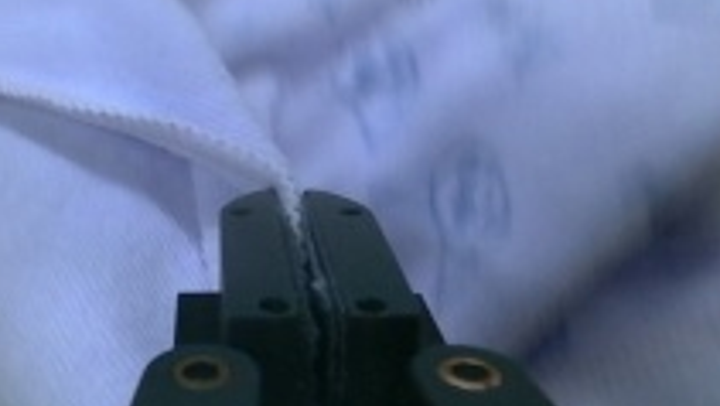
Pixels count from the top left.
1. Are the camera and pixel (278, 230) less than 7 cm apart? (yes/no)
no
2. Which of pixel (319, 383) and pixel (704, 377) is at the greater distance from the camera? Answer in a sentence.
Pixel (704, 377) is further.
3. For this photo, is pixel (220, 172) or pixel (697, 342) closer to the camera? Answer in a sentence.
Pixel (220, 172) sits closer.
4. Not the pixel distance, the real one: how far is pixel (278, 230) from pixel (697, 342)? Answer in a sentence.
I'd say 9.7 cm.
5. Say how far pixel (220, 172) is from pixel (598, 172). Tell me briefly.
Somewhere around 6.4 cm.
6. Depth to pixel (598, 172), please. Tell me briefly.
Roughly 13.5 cm from the viewpoint.
7. Quick one: depth of pixel (458, 216)? Tell me briefly.
Roughly 14.1 cm from the viewpoint.
8. how far apart pixel (704, 377) and pixel (319, 383)
Tell me briefly.
Around 9.6 cm.
